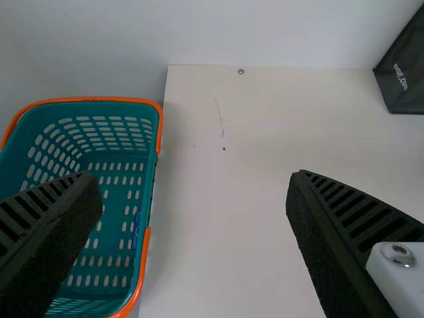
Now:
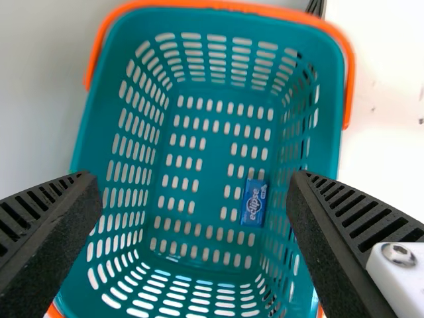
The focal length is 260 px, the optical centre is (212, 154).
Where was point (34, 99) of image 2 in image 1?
out of view
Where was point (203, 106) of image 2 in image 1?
[107, 168]
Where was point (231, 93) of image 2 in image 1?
[127, 156]
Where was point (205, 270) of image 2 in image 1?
[105, 295]
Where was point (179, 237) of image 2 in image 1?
[84, 270]
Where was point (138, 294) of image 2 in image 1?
hidden
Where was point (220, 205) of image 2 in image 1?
[118, 238]
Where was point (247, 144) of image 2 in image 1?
[139, 190]
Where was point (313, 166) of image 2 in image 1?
[151, 181]
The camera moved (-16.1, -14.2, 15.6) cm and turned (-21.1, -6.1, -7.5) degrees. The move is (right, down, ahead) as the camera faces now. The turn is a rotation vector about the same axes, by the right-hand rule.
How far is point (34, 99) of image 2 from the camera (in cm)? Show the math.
Same point in image 1: out of view, so can't triangulate
Depth by eye ~ 42.6 cm
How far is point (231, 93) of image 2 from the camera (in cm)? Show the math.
Same point in image 1: (127, 156)
Lens distortion: small
With the camera's turn undone = (127, 156) rotated by (21.1, 6.1, 7.5) degrees = (159, 47)
Shift in x = 159 - 231 = -72 px
Pixels from centre = 159 - 212 = -53 px
Depth = (focal length * move right - pixels from centre * move ahead) / shift = (260 * (-16.1) - (-53) * 15.6) / (-72) = (-4186 - (-826.8)) / (-72) = -3359.2 / (-72) = 46.7 cm
